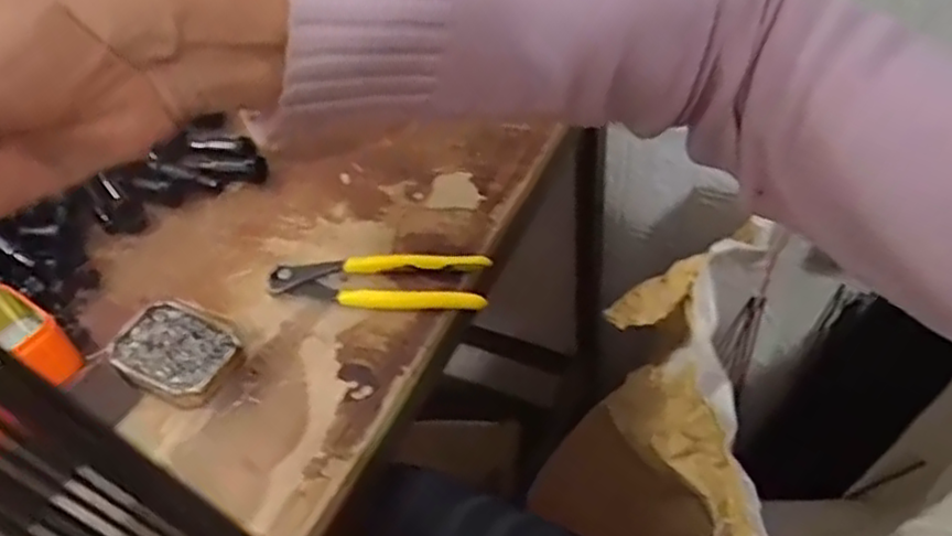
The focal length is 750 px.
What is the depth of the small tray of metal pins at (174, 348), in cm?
52.8
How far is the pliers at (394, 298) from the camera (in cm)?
56.2
